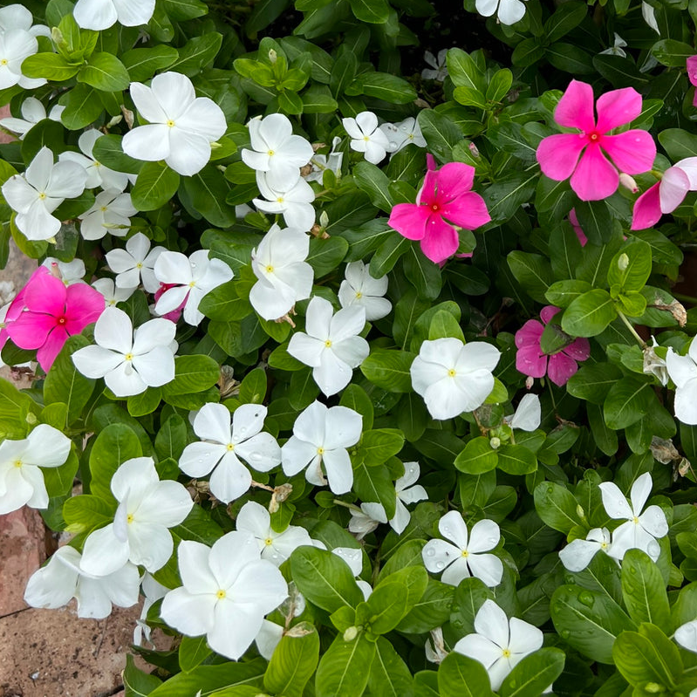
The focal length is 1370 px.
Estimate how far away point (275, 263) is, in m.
0.645
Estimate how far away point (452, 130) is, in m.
0.722
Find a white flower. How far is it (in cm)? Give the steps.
Pixel: (223, 592)
Edges: (199, 634), (253, 537)
Apparent size = √((253 - 199)² + (634 - 537)²) = 111 px
Actual size ≈ 4.6 cm
Distance from the camera = focal length · actual size / apparent size = 1370 · 4.6 / 111 = 56.8 cm
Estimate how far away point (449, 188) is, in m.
0.661
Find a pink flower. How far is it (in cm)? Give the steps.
Pixel: (596, 141)
Edges: (571, 187), (628, 90)
Apparent size = √((628 - 571)² + (187 - 90)²) = 113 px
Actual size ≈ 5.2 cm
Distance from the camera = focal length · actual size / apparent size = 1370 · 5.2 / 113 = 63.0 cm
